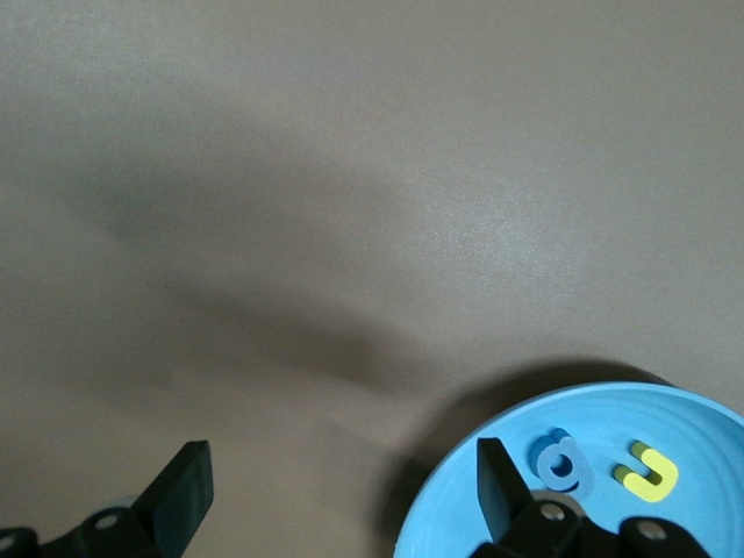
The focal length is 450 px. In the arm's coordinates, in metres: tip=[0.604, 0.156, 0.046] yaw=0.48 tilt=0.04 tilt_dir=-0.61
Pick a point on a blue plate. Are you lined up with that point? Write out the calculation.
Blue plate: at (693, 430)
Spot straight below the gripper: (348, 391)
Offset right in the picture: about 0.164 m
Offset up in the picture: about -0.021 m
Picture right, in the arm's axes = (cos(yaw), sin(yaw)) = (cos(0.48), sin(0.48)) = (0.887, 0.462)
Picture up, in the arm's axes = (-sin(yaw), cos(yaw)) = (-0.462, 0.887)
Move = offset right * picture right + offset up * picture up = 0.164 * (0.887, 0.462) + (-0.021) * (-0.462, 0.887) = (0.155, 0.057) m
Goal = tip + move = (0.604, 0.156) + (0.155, 0.057) = (0.759, 0.213) m
Distance to move = sqrt(0.155^2 + 0.057^2) = 0.165 m
Lined up (within 0.02 m)? 0.165 >= 0.02, so no
